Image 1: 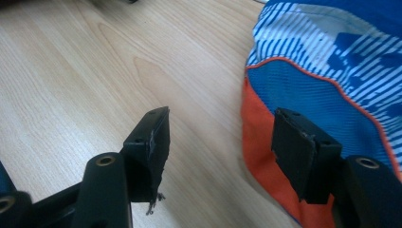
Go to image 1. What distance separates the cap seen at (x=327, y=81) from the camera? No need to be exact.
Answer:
14 cm.
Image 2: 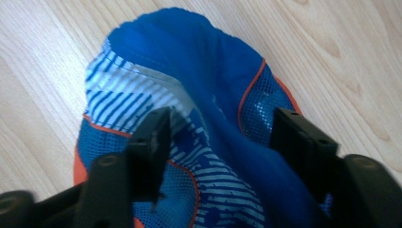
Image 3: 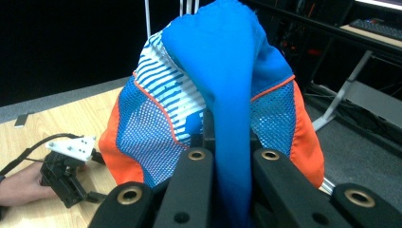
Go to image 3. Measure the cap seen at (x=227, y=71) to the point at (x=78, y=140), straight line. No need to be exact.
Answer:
38 cm.
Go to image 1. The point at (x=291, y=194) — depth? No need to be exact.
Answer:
13 cm.
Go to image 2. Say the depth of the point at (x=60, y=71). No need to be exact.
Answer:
14 cm.
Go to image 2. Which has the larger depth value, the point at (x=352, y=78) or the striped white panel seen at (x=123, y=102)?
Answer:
The point at (x=352, y=78).
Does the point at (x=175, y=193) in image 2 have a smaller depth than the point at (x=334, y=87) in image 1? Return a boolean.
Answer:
True
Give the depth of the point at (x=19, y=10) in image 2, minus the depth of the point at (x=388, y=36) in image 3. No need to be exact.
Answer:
-95 cm.
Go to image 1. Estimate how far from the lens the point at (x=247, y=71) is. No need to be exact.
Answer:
15 cm.
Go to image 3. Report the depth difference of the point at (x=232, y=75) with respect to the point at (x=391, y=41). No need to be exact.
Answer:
-96 cm.
